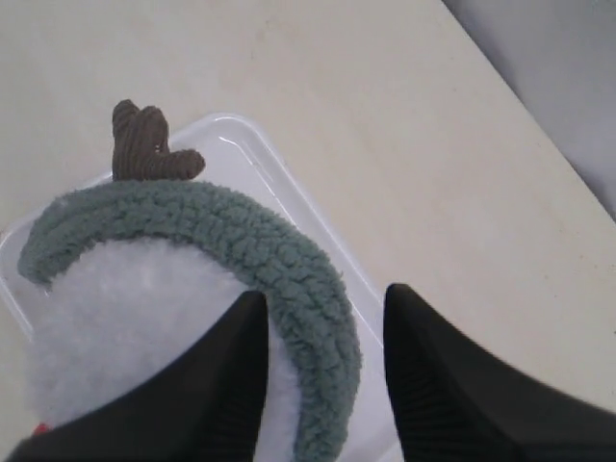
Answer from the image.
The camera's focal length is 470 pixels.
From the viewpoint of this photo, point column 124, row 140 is 0.214 m away.
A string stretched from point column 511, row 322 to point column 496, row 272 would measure 0.038 m.
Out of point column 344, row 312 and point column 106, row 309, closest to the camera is point column 106, row 309.
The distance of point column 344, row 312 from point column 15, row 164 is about 0.262 m.
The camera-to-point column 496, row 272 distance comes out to 0.369 m.
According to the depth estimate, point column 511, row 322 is 0.361 m from the camera.
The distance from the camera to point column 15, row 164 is 0.317 m.
